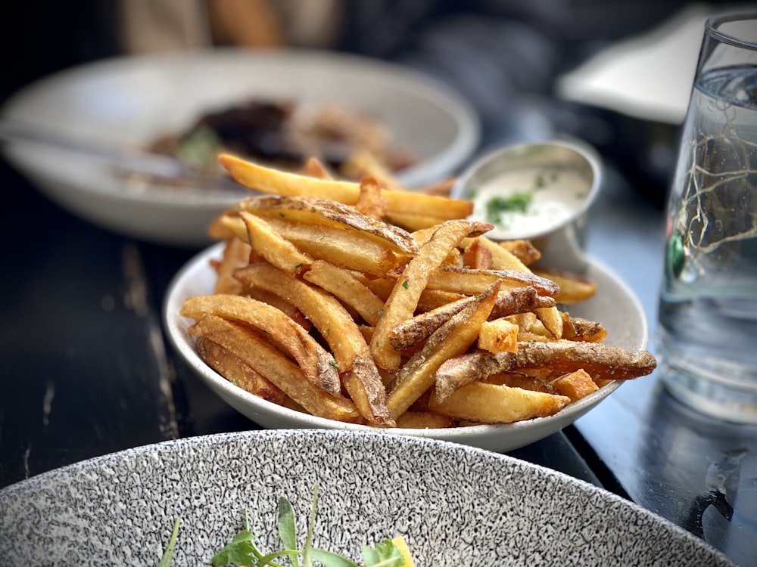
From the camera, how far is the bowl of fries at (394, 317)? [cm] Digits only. 38.1
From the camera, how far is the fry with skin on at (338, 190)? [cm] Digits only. 42.7
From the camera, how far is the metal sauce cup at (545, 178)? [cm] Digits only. 49.2
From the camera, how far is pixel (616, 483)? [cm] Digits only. 40.4
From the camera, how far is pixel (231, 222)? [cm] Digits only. 43.1
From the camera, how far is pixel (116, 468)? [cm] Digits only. 34.3
